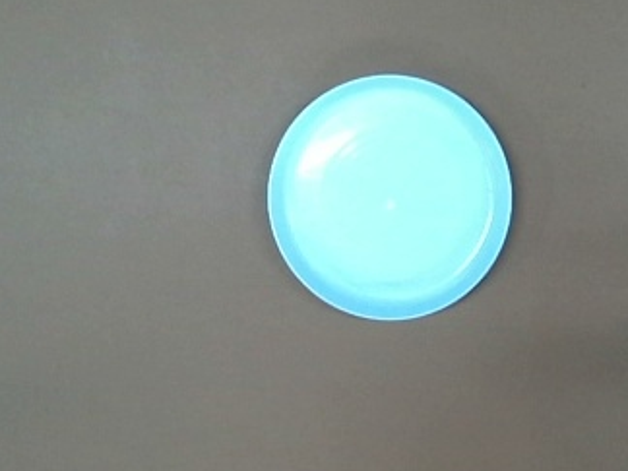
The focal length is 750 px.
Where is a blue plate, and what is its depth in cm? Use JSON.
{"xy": [390, 192], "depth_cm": 58.5}
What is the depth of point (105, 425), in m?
0.621
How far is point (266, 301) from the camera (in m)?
0.603
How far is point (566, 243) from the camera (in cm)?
59.1
